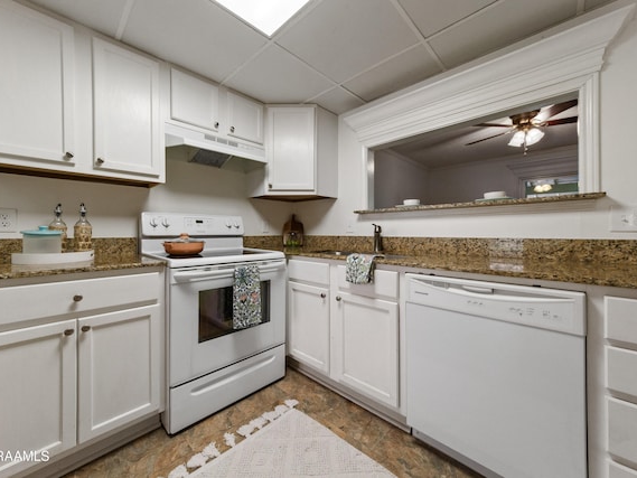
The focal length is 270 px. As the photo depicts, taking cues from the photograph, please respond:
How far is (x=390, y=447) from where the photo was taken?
54.5 inches

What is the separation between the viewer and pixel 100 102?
1425 mm

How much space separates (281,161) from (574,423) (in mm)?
2180

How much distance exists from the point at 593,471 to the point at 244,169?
2601mm

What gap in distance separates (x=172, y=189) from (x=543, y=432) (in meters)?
2.42

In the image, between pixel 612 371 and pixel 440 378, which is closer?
pixel 612 371

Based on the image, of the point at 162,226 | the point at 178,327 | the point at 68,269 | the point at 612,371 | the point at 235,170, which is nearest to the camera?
the point at 612,371

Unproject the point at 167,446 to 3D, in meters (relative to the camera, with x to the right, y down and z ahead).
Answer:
(-0.78, 1.06, 1.34)

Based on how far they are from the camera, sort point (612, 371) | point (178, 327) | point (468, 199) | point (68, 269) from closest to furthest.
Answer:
point (612, 371), point (68, 269), point (178, 327), point (468, 199)

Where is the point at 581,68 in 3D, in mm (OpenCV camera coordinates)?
(1311, -850, 1399)

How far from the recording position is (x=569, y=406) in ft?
3.26

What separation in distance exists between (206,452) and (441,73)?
263 centimetres

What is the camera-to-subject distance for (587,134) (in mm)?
1398

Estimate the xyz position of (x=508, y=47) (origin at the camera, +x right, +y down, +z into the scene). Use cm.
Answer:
(108, -109, 158)

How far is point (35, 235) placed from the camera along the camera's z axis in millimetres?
1270

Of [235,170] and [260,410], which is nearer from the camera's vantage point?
[260,410]

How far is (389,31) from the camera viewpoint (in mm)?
1482

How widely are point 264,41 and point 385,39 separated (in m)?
0.69

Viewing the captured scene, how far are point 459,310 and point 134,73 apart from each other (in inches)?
85.8

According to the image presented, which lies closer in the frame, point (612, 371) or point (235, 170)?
point (612, 371)

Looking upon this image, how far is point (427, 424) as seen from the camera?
4.41 ft

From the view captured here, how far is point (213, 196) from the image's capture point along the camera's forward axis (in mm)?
2224

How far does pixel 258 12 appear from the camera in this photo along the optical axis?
1.34 meters
